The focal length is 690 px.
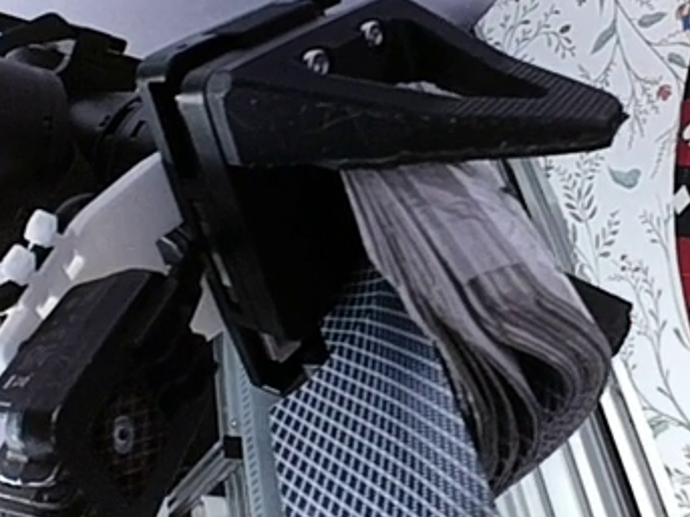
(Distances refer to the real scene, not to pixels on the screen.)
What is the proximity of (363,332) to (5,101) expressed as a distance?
12.3 centimetres

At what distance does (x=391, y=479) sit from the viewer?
0.124 metres

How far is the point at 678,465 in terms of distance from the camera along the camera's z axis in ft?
1.078

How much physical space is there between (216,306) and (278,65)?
7.2 centimetres

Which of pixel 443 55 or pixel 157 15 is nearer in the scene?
pixel 443 55

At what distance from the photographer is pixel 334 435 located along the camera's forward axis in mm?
144

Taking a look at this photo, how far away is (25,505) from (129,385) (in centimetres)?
3.0

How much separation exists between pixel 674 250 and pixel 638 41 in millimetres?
150

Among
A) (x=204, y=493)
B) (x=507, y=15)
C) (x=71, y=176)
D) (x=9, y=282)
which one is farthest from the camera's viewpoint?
(x=204, y=493)

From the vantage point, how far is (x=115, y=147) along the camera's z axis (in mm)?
202

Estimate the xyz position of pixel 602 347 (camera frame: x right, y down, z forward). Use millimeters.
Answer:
(40, 14, 101)

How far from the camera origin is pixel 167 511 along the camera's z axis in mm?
1011

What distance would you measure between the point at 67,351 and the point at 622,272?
0.350 metres

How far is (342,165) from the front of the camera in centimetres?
13.4

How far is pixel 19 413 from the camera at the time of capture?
10.3cm

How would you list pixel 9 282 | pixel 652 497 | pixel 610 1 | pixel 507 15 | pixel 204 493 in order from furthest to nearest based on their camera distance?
pixel 204 493, pixel 507 15, pixel 610 1, pixel 652 497, pixel 9 282

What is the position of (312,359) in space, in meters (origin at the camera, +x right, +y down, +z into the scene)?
(-0.008, 0.025, 0.168)

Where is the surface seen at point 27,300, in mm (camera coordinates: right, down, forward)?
(-64, 9, 128)

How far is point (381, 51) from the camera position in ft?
0.513

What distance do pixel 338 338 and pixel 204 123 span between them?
0.194 feet

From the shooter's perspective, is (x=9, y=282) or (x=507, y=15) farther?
(x=507, y=15)

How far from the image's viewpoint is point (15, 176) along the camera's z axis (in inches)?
7.27

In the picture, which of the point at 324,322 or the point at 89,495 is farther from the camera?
the point at 324,322
